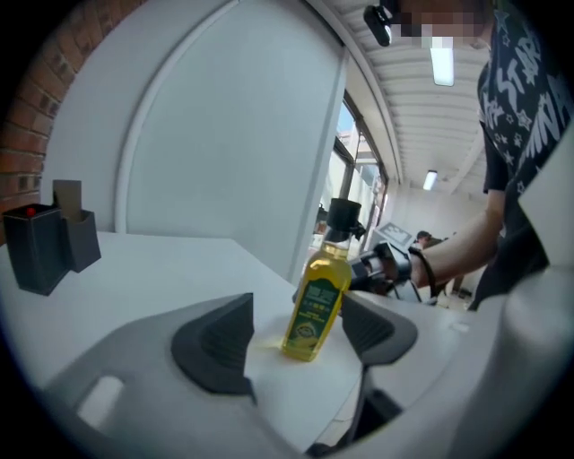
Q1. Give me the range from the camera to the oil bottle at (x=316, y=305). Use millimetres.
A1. 132 mm

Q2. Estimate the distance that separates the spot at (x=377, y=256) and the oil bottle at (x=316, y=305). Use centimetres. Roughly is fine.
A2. 12 cm

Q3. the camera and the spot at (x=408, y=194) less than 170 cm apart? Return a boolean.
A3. false

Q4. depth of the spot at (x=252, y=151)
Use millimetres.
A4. 521 mm

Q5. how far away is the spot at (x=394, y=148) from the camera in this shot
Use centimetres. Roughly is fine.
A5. 191 cm

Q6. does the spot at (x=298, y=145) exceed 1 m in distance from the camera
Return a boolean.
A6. false

